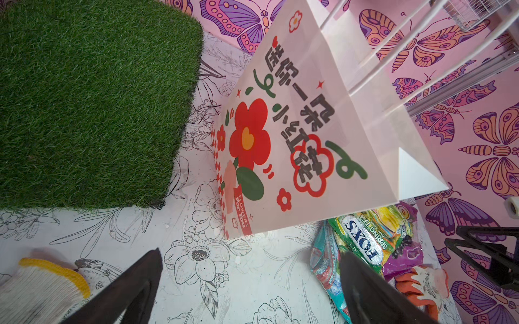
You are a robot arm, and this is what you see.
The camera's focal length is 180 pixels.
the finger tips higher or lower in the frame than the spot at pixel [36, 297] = Higher.
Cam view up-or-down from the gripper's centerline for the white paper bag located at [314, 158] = Up.
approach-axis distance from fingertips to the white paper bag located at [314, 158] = 0.079 metres.
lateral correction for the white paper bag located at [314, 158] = Right.
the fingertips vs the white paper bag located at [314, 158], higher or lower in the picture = Lower.
